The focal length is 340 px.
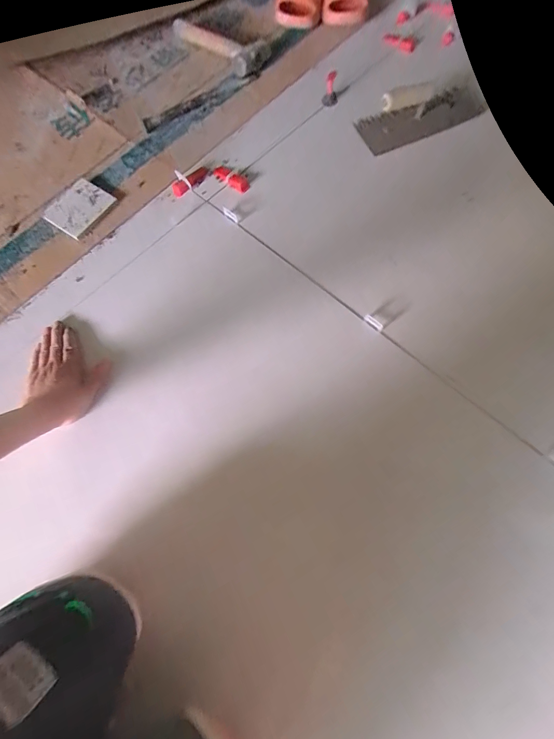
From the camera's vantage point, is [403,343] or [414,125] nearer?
[403,343]

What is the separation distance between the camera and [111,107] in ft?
2.800

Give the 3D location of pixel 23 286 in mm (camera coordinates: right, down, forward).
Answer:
(-461, -151, 611)

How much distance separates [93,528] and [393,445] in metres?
0.579

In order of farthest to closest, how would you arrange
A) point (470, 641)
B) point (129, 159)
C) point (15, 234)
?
point (129, 159), point (15, 234), point (470, 641)

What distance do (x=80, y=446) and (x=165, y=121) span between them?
0.712 meters

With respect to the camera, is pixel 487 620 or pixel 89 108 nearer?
pixel 487 620

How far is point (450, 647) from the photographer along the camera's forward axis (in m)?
0.472

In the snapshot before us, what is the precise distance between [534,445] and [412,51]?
0.966 metres

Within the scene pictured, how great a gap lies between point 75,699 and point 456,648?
1.566ft

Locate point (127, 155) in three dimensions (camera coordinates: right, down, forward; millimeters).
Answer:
(-324, -465, 729)

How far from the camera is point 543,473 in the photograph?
1.639 ft

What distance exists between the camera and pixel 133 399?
21.98 inches

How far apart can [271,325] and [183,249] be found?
0.774ft

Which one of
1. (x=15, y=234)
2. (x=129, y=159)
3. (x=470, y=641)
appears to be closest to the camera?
(x=470, y=641)

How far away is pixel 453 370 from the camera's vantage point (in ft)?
1.829

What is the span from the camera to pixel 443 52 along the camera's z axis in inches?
33.87

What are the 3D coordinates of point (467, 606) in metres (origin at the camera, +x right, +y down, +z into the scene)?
(0.279, 0.348, 0.493)

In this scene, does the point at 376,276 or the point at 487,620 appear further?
the point at 376,276

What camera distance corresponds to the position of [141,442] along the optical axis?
23.72 inches

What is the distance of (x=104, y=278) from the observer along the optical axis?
61.5 centimetres

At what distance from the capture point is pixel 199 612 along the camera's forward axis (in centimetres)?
51.6

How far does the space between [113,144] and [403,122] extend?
0.630 meters
